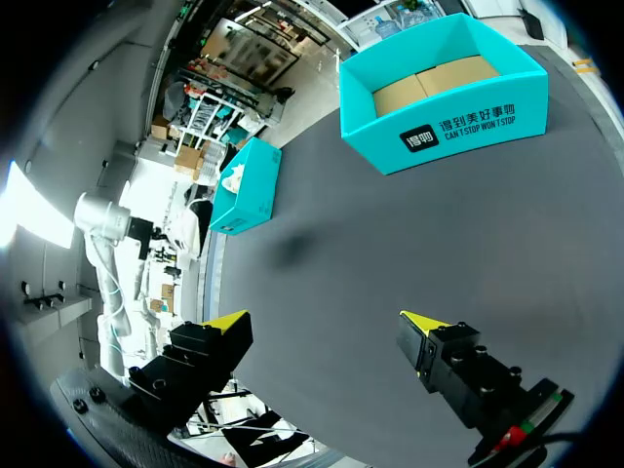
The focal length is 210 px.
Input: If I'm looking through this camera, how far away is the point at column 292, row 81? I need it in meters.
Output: About 3.181 meters.
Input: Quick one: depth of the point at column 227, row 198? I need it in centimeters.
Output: About 93.1 centimeters.
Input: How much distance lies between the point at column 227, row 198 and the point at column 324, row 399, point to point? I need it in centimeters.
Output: About 94.1 centimeters.
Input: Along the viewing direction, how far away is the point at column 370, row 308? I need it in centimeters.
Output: About 36.0 centimeters.
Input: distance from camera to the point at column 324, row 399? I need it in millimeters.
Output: About 373 millimeters.
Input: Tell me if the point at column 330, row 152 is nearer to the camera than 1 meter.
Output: Yes.
